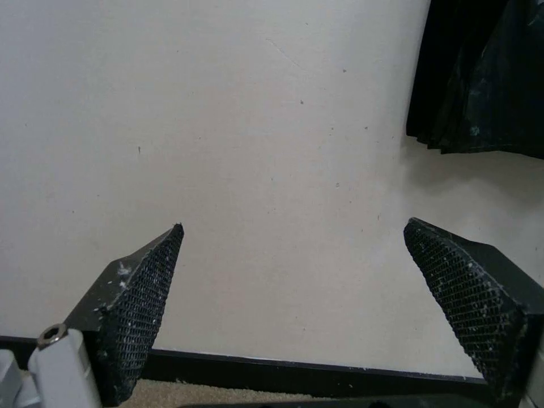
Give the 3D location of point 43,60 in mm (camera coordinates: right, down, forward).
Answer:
(-359, -174, 426)

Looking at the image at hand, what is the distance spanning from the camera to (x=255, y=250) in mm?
495

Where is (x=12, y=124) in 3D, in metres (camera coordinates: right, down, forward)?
(-0.431, -0.104, 0.451)

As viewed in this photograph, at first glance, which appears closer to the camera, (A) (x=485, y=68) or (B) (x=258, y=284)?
(A) (x=485, y=68)

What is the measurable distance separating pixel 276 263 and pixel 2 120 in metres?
0.49

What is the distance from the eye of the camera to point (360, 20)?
40.3cm

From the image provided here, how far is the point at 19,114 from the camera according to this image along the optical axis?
0.45m

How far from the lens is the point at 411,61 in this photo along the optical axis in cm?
41.4

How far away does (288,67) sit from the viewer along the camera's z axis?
16.60 inches

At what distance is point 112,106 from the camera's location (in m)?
0.44

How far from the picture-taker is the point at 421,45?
39.9 centimetres

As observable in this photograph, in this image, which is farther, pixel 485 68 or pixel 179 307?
pixel 179 307

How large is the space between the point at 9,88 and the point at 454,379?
889 millimetres

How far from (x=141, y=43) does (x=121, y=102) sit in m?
0.08

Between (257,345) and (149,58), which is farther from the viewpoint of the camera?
(257,345)

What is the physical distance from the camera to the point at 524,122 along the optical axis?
14.92 inches

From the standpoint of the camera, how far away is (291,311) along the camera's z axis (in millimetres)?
524

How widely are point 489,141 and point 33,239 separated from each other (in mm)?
764

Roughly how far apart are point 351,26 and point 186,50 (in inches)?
9.80

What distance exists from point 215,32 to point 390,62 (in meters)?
0.27

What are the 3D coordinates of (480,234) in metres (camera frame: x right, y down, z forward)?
(0.364, 0.034, 0.480)
